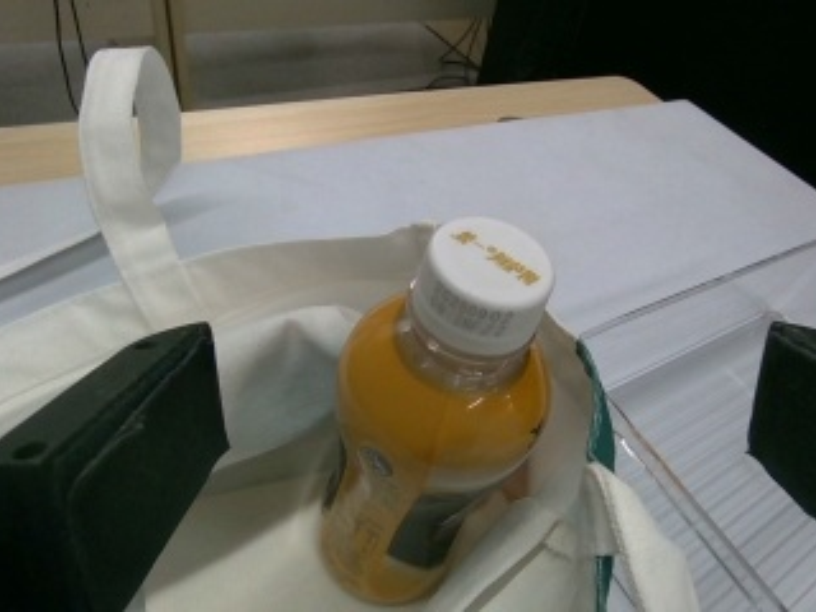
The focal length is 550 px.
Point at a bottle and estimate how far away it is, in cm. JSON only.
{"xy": [444, 388], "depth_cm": 13.0}
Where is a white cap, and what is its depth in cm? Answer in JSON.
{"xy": [485, 276], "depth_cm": 11.7}
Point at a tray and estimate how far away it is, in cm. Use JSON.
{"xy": [677, 353], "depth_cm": 35.5}
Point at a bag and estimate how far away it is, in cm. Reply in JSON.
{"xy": [281, 297], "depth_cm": 24.3}
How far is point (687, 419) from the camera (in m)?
0.318
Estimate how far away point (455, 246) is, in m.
0.122
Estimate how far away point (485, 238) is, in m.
0.126
